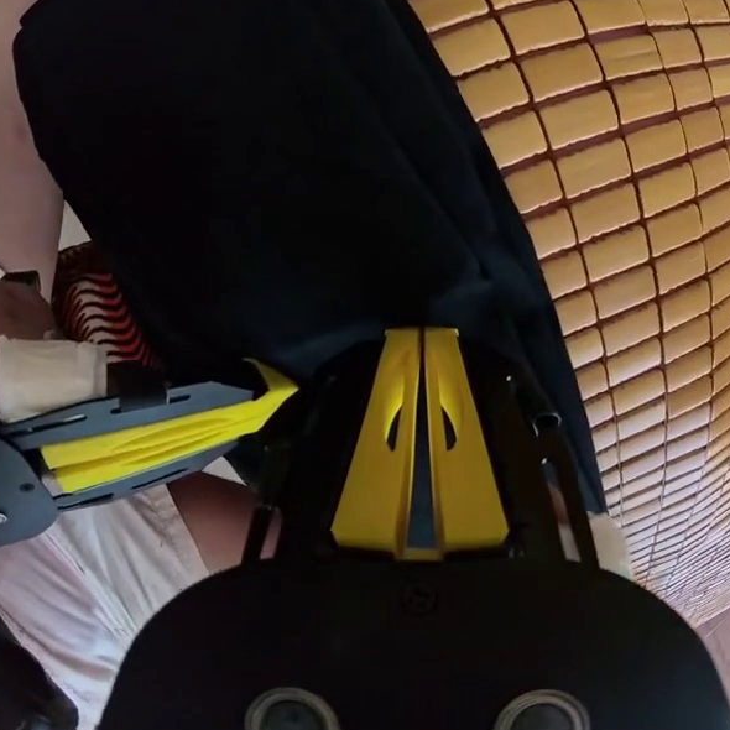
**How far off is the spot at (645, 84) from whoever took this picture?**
Somewhere near 10.7 cm.

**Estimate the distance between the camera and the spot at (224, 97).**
It's 14.2 cm away.

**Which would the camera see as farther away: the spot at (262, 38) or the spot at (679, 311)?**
The spot at (679, 311) is further.

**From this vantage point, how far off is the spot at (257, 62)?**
It's 13.1 cm away.

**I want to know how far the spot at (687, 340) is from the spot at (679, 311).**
Looks like 2.7 cm.

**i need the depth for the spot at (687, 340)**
17.5 cm from the camera.

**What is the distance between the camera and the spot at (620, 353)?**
The depth is 18.9 cm.

